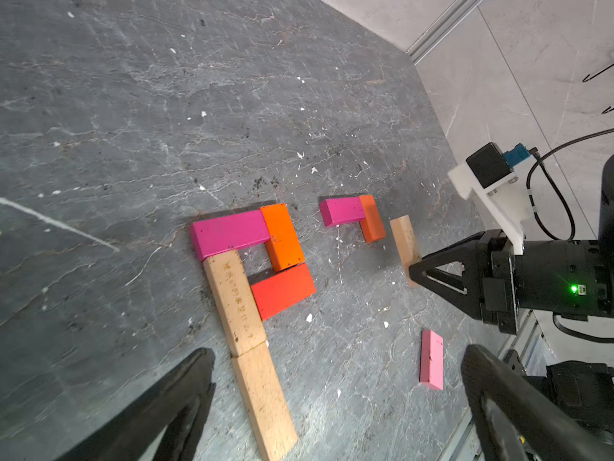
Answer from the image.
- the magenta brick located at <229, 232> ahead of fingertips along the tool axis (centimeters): 12
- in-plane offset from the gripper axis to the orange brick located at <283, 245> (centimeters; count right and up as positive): [-5, -4]
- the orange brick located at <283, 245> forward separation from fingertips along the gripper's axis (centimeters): 14
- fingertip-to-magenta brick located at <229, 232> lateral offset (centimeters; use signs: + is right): -9
